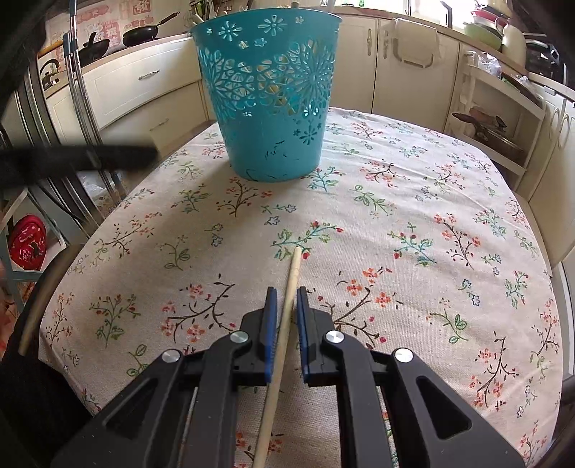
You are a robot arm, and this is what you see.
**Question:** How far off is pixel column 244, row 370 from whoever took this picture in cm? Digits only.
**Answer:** 6.6

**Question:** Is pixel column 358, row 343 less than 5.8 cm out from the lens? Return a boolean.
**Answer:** False

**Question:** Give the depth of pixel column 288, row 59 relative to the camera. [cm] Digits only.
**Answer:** 11.5

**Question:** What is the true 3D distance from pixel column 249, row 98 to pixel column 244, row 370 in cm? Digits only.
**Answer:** 16.8

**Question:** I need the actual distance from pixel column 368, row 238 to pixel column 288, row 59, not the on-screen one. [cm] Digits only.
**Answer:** 14.4

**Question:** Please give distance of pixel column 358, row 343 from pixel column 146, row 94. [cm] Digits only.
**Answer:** 136.3

